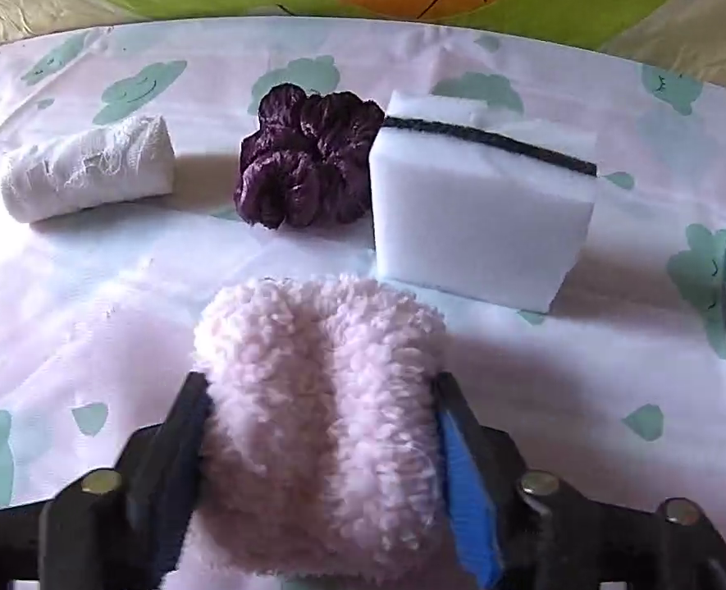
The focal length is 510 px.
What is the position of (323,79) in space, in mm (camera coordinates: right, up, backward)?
(-19, 112, -245)

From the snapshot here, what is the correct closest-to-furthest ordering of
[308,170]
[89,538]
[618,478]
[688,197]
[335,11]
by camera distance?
[89,538], [618,478], [308,170], [688,197], [335,11]

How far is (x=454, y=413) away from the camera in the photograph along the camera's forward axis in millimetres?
103

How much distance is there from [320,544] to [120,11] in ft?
1.173

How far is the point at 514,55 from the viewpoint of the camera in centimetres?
24.8

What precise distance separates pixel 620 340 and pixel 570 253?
0.139 feet

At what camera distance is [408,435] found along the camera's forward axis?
0.102m

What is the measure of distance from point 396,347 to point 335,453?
0.028 metres

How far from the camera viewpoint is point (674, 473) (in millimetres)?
119

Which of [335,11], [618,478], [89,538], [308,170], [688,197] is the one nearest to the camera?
[89,538]

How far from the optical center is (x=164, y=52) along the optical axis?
0.917ft

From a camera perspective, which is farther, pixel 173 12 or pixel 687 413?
pixel 173 12

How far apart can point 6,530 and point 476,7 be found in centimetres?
30.3

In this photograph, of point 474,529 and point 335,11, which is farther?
point 335,11

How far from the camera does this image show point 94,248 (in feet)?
0.582

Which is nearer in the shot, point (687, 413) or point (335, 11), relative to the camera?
point (687, 413)

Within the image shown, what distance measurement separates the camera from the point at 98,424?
5.26 inches

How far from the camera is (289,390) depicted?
107mm

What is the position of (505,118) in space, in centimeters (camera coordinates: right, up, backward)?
(3.8, 4.6, -12.3)

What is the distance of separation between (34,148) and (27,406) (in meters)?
0.110

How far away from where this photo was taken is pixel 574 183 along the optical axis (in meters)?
0.113

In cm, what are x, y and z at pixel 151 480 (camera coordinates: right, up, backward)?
(-3.6, -3.3, -7.7)

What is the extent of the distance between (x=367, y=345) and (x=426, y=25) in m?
0.226
